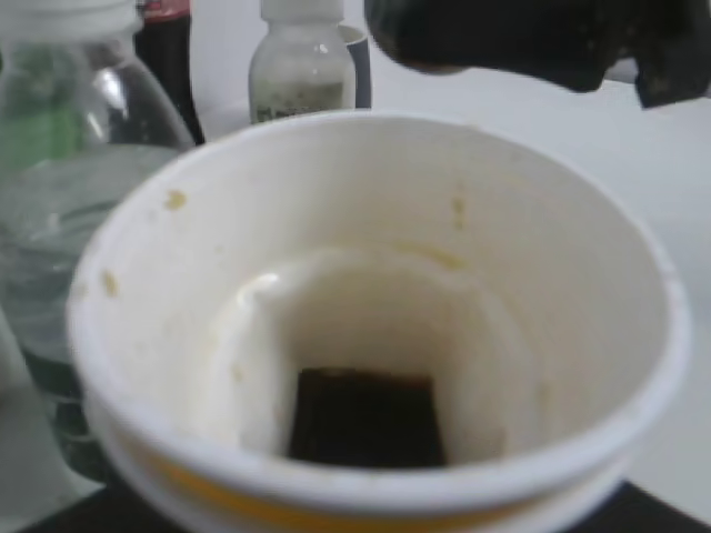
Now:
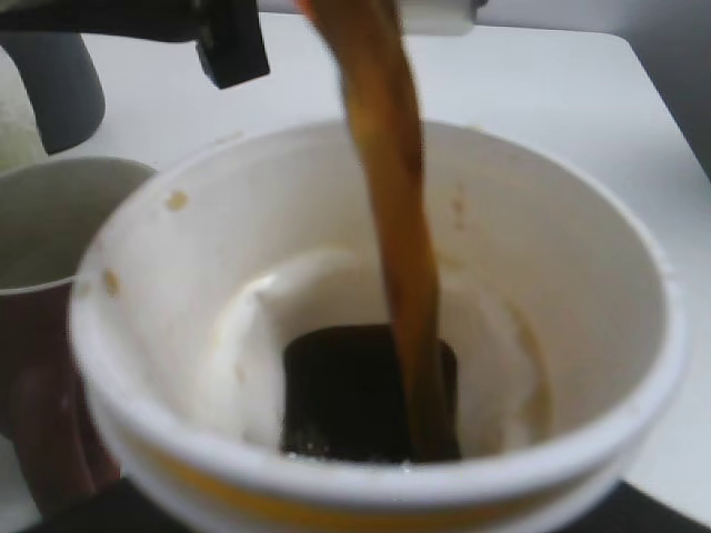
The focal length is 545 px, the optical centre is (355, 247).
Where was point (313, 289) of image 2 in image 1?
moved
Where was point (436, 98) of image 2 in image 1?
[701, 167]
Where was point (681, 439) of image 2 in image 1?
out of view
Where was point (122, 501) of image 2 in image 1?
on the gripper
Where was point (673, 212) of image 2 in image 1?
out of view
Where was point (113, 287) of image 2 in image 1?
moved
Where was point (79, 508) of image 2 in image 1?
on the gripper
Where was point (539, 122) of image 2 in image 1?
out of view
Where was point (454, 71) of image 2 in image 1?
out of view
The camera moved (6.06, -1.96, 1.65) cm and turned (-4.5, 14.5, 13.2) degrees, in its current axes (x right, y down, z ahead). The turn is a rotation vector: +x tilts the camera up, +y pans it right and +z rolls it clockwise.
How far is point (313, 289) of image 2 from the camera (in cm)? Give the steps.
Match in image 1: it moved, so can't triangulate
Depth by eye ≈ 10.0 cm
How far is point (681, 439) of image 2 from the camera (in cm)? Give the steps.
Match in image 1: out of view, so can't triangulate
Depth by eye ≈ 20.6 cm
